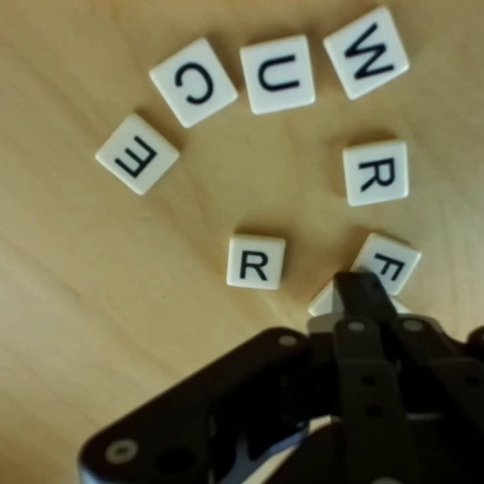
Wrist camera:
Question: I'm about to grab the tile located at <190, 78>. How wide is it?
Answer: Best guess: 19 mm.

